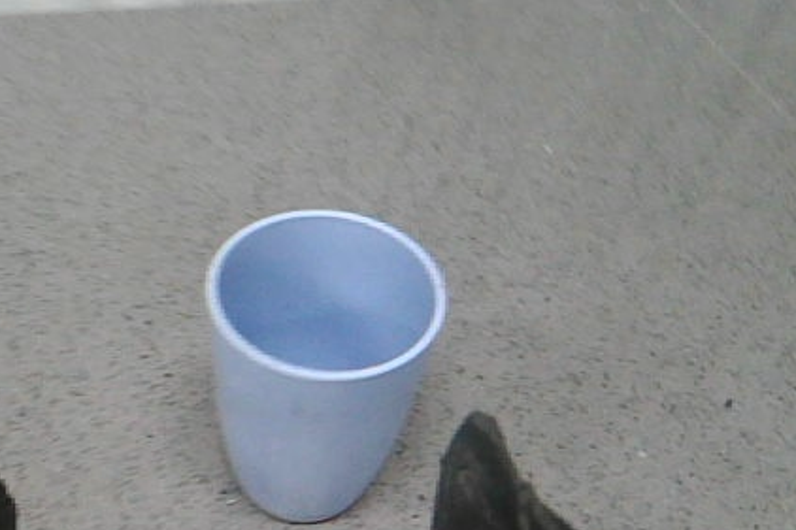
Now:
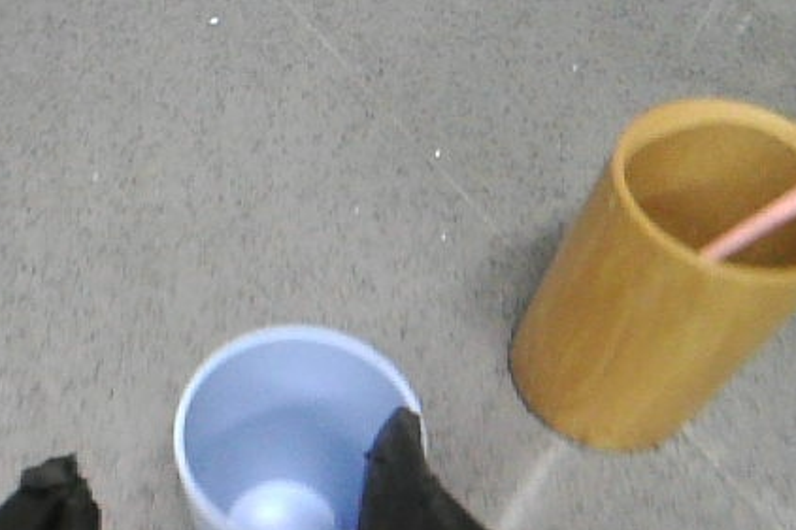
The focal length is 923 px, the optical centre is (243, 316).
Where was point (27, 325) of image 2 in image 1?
[478, 231]
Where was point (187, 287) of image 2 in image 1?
[627, 241]
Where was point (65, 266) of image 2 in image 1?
[516, 201]
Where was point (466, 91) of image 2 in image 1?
out of view
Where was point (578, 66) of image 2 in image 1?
out of view
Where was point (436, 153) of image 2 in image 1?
out of view
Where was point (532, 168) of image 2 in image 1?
out of view
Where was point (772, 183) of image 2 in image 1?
out of view
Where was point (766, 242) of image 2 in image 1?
out of view
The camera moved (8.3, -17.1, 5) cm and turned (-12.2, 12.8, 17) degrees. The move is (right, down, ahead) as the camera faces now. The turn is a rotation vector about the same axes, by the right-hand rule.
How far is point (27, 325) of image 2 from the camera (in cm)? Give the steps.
Match in image 1: (478, 231)
Lens distortion: small
Without the rotation = (478, 231) rotated by (12.2, -12.8, -17) degrees = (210, -4)
Parallax in y = -4 - 325 = -329 px
Pixels from centre = -4 - 316 = -320 px
Depth = (focal length × move down - pixels from centre × move ahead) / parallax = (923 × (-17.1) - (-320) × 5) / (-329) = (-15783.3 - (-1600)) / (-329) = -14183.3 / (-329) = 43.1 cm
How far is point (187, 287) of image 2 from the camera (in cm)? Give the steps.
Match in image 1: (627, 241)
Lens distortion: small
Without the rotation = (627, 241) rotated by (12.2, -12.8, -17) degrees = (351, -30)
Parallax in y = -30 - 287 = -317 px
Pixels from centre = -30 - 316 = -346 px
Depth = (focal length × move down - pixels from centre × move ahead) / parallax = (923 × (-17.1) - (-346) × 5) / (-317) = (-15783.3 - (-1730)) / (-317) = -14053.3 / (-317) = 44.3 cm
